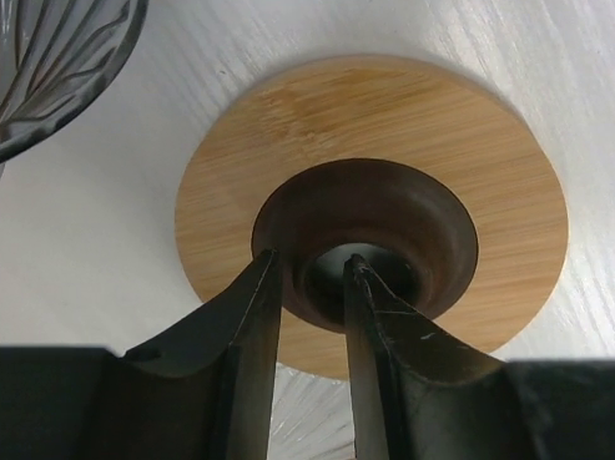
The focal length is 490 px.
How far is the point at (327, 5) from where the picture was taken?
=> Roughly 12.1 centimetres
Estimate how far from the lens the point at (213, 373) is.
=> Roughly 6.3 centimetres
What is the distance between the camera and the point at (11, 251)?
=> Roughly 18.6 centimetres
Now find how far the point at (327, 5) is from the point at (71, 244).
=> Roughly 12.7 centimetres
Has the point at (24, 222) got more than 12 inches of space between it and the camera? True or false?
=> False
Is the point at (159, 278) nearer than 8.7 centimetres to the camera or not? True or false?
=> False
